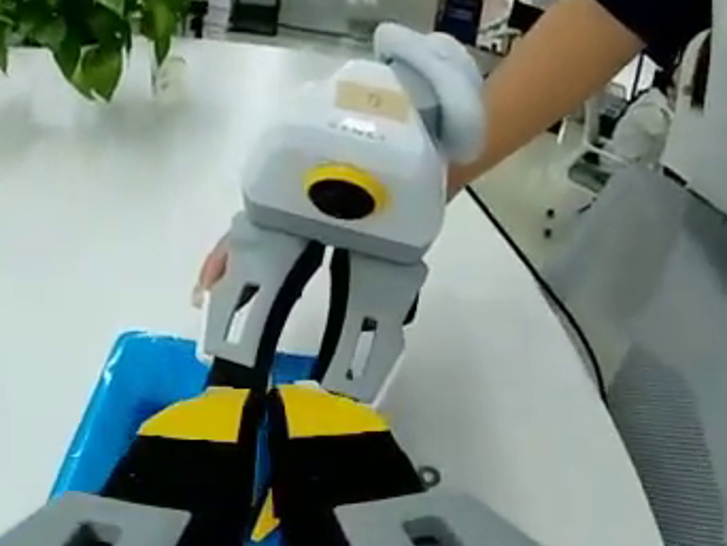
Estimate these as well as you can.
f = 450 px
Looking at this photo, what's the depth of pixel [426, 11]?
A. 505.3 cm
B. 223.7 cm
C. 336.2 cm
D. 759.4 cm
A

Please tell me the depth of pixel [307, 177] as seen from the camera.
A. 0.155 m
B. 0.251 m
A

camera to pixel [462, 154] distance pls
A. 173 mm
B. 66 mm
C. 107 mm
A

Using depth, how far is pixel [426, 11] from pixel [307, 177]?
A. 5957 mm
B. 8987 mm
A

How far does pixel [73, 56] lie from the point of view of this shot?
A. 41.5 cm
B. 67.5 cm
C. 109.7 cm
A

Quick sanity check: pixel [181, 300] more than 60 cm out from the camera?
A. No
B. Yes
A

